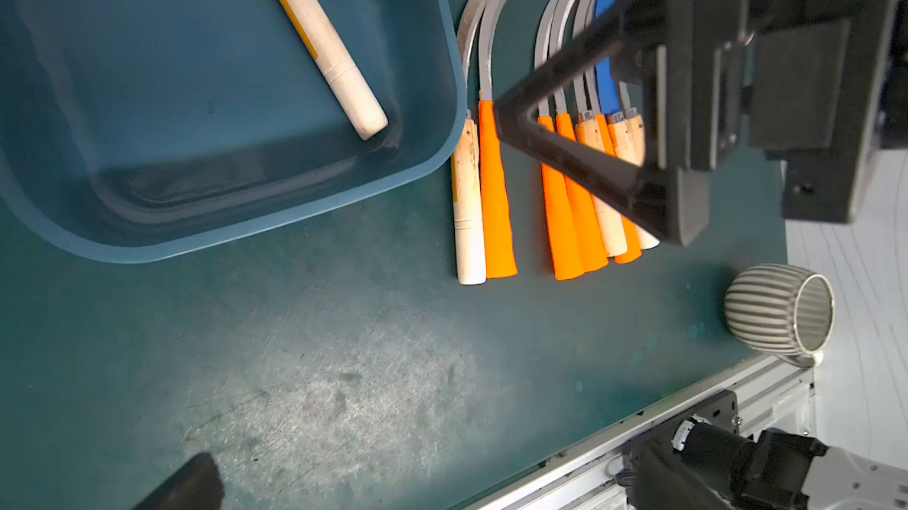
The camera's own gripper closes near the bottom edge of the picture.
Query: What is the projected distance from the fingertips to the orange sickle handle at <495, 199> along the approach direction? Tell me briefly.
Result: It's 265 mm.
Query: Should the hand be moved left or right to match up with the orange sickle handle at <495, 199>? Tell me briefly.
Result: right
